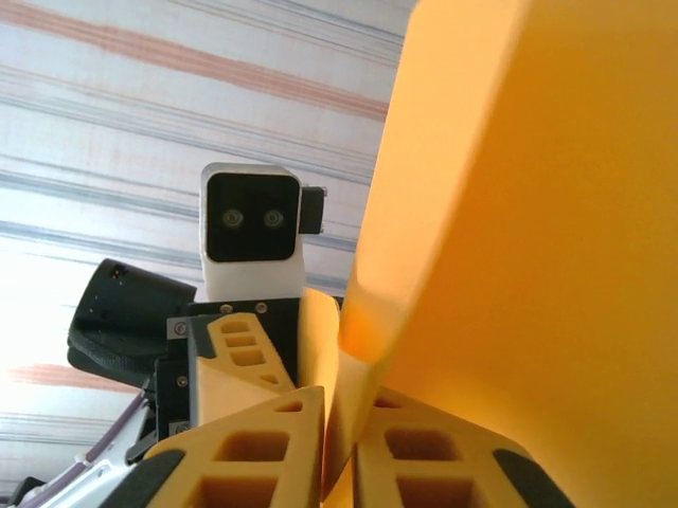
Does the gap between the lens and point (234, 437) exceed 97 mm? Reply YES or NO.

NO

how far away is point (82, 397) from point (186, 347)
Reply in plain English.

Straight line: 610 mm.

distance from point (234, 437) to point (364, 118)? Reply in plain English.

I'd say 630 mm.

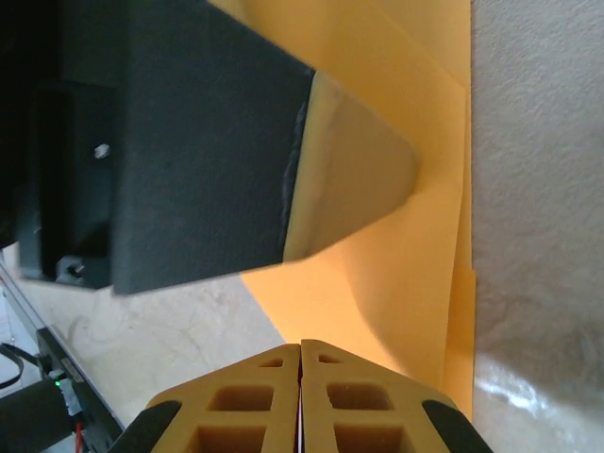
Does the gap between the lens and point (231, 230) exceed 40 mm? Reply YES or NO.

YES

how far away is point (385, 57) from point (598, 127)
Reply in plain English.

Straight line: 50 mm.

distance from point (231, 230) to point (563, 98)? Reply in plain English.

I'd say 71 mm.

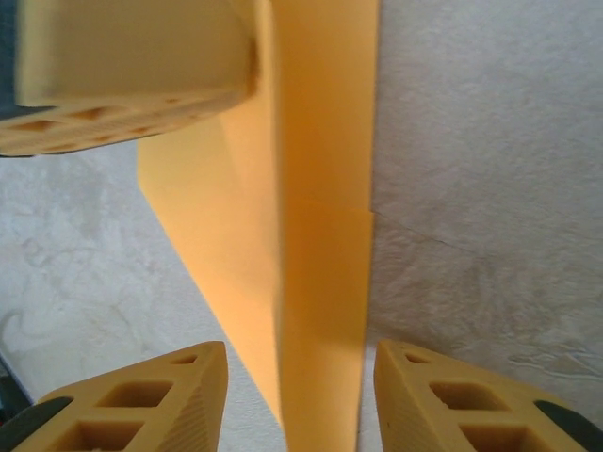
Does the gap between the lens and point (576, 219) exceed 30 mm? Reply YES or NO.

YES

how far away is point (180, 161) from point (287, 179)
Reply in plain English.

Straight line: 55 mm.

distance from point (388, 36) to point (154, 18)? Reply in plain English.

I'd say 53 mm.

